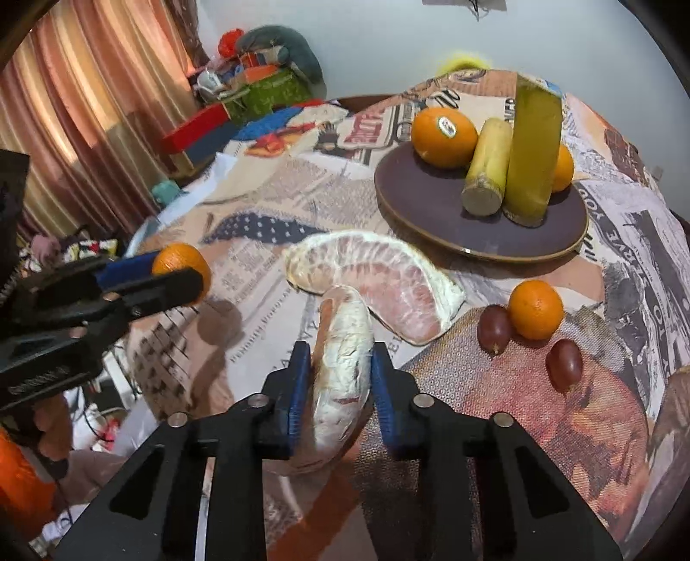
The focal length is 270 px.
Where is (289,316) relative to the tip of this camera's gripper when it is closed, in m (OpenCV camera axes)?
(-0.031, -0.018, 0.034)

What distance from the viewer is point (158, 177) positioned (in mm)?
1349

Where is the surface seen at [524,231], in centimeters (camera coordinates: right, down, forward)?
(14.2, -4.2, 16.3)

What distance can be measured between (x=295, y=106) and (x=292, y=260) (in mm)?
1048

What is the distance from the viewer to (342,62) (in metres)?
1.166

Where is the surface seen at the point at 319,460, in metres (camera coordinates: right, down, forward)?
(-0.007, 0.071, 0.093)

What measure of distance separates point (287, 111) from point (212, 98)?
85.3cm

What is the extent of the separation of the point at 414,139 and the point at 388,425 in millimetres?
239

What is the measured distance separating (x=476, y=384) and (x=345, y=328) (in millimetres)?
71

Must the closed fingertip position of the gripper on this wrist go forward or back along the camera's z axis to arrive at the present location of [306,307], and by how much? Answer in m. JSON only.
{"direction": "forward", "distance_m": 0.036}

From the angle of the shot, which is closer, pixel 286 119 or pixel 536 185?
pixel 536 185

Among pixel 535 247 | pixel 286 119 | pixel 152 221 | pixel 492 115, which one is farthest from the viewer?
pixel 286 119

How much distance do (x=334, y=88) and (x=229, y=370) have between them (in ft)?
5.836

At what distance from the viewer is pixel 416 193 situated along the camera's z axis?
210mm

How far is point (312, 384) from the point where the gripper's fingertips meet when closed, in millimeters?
28

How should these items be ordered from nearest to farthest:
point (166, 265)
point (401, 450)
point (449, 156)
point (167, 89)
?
point (401, 450), point (166, 265), point (449, 156), point (167, 89)

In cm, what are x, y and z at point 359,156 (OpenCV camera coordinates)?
(2.4, -14.0, 26.1)

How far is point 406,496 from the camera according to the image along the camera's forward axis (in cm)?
8.6

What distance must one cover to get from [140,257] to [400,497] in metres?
0.187

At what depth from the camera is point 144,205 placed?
4.348 feet

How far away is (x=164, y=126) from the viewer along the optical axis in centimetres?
121.6

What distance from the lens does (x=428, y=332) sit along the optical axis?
134mm

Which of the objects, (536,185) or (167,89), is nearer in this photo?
(536,185)

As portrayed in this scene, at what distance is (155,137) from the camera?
4.039 ft

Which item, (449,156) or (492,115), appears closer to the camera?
(449,156)

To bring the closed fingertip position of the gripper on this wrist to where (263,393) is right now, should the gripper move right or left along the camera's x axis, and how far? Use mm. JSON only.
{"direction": "left", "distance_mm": 26}

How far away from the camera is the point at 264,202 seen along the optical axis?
24.1 cm
